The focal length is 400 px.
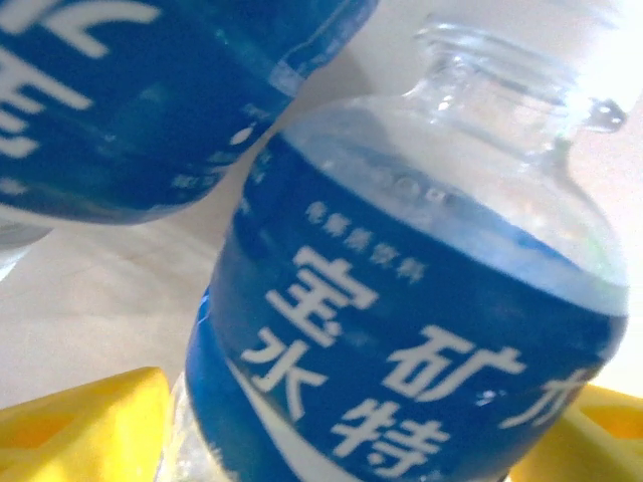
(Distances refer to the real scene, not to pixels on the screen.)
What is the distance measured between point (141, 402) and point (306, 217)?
58 millimetres

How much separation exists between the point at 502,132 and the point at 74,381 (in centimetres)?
13.9

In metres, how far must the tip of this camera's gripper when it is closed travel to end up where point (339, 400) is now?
0.043

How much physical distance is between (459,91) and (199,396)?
3.07 inches

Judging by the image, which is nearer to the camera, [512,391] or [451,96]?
[512,391]

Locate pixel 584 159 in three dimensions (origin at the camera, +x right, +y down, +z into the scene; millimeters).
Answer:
(64, -20, 96)

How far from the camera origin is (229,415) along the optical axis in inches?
2.51

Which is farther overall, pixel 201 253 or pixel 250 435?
pixel 201 253

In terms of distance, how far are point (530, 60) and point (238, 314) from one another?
78 mm

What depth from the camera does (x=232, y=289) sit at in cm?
6.1

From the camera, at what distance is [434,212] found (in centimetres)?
5.4

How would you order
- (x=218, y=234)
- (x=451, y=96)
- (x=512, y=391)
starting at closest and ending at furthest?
(x=512, y=391), (x=451, y=96), (x=218, y=234)

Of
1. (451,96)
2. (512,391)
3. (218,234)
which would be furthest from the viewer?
(218,234)

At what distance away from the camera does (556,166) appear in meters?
0.091

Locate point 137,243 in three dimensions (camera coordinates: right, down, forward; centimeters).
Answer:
(-4.9, 0.1, 10.3)

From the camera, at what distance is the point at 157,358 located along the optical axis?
0.119 m

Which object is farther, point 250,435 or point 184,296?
point 184,296

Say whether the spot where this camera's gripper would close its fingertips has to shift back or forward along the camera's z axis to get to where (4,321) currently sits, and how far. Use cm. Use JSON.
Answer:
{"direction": "forward", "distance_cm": 1.9}

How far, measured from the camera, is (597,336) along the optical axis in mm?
60

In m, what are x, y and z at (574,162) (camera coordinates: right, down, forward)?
(0.062, -0.019, 0.096)

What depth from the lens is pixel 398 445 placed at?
5.6 centimetres

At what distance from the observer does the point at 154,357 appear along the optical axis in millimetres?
119

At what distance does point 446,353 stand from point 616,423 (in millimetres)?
46

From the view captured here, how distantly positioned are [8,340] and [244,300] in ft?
0.333

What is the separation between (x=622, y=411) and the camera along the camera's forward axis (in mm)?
70

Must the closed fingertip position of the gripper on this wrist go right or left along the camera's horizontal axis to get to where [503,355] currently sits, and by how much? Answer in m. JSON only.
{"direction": "right", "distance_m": 0.023}

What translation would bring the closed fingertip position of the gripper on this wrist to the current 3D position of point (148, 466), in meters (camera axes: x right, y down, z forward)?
(-0.039, 0.014, -0.009)
